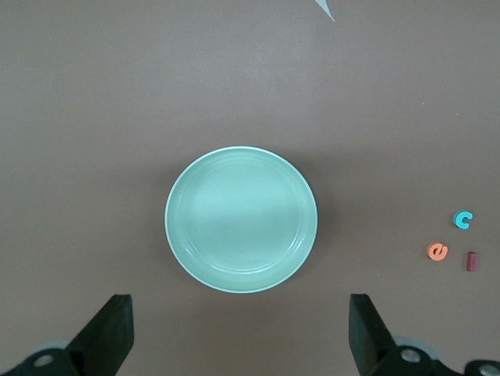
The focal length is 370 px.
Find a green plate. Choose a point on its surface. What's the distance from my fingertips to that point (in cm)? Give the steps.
Where the fingertips would meet: pixel (242, 302), depth ≈ 16.4 cm
Green plate: pixel (241, 211), depth ≈ 50.0 cm
Ahead = object depth - fingertip depth = 50.0 - 16.4 = 33.6 cm
Right of the fingertips ≈ -2.1 cm
Down from the fingertips ≈ 0.4 cm
Straight-line distance = sqrt(ahead^2 + right^2 + down^2) = sqrt(33.6^2 + (-2.1)^2 + 0.4^2) = 33.7 cm
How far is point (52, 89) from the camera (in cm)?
47.2
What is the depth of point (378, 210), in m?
0.506
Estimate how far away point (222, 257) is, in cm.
50.9
